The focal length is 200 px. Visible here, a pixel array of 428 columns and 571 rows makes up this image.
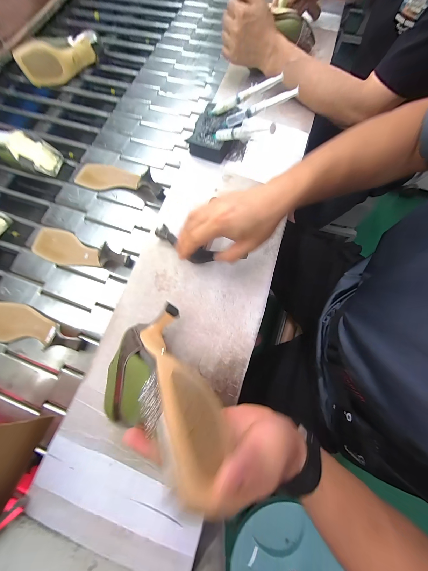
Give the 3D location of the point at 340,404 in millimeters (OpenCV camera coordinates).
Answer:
(227, 214, 357)

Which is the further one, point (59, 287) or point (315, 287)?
point (315, 287)

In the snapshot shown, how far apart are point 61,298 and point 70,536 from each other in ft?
1.20

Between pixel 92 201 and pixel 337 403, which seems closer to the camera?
pixel 337 403

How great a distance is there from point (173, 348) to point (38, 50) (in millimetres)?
895

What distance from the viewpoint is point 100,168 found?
501mm

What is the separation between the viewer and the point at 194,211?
0.29 metres

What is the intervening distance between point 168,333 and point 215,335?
0.08 metres

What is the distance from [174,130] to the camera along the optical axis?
1.820 ft

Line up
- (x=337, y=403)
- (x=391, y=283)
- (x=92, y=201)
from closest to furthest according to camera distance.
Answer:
(x=391, y=283), (x=337, y=403), (x=92, y=201)

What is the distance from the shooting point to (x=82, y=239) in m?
0.46

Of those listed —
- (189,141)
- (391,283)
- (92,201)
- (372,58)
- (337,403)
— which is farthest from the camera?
(372,58)

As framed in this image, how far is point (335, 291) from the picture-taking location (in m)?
0.43

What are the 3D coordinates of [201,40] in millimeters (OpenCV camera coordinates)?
(-43, -825, 670)

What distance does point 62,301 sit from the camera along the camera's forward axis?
41.9 cm

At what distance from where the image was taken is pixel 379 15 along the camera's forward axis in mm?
493

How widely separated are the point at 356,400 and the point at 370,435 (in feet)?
0.15

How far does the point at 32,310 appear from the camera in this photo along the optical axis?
0.41 meters

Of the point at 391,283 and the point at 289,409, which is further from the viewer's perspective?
the point at 289,409

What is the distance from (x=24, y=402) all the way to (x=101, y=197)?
1.493 feet

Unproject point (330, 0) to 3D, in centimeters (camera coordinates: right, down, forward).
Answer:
(33.4, -81.6, 57.1)

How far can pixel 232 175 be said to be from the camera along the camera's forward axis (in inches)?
16.81

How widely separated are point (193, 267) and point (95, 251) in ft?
0.78
